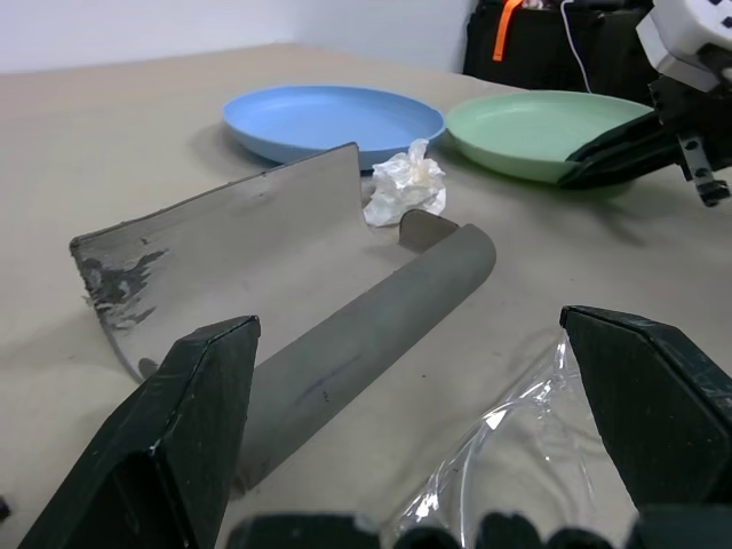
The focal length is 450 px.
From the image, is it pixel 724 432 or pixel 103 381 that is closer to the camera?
pixel 724 432

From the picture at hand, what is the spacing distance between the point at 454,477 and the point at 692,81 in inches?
9.00

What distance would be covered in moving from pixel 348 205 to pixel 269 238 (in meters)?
0.056

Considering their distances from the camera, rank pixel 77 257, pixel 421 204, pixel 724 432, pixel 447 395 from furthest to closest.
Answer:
pixel 421 204
pixel 447 395
pixel 77 257
pixel 724 432

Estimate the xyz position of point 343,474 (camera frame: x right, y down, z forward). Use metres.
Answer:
(-0.007, 0.065, 0.149)

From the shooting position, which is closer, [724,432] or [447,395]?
[724,432]

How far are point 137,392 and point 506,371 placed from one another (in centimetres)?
15.9

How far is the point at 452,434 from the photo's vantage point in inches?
6.47

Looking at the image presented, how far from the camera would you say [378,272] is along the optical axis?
242 mm

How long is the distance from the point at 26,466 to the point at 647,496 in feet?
0.572

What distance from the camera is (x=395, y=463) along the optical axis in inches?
6.03

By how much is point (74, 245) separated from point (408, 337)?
12.2 cm

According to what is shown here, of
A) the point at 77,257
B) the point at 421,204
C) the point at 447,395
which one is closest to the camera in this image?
the point at 77,257

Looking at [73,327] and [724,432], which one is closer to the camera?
[724,432]

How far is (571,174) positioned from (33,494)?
1.129ft

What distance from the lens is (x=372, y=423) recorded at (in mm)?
166

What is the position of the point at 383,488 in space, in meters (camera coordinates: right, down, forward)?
(0.006, 0.069, 0.146)

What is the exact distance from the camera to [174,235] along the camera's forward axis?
0.534 ft

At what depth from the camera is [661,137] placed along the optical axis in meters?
0.276

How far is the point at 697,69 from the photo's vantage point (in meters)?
0.218

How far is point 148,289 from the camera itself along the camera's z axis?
6.41 inches

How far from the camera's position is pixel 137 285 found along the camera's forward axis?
15.8 cm

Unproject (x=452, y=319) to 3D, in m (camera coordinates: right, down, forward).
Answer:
(0.041, 0.020, 0.217)
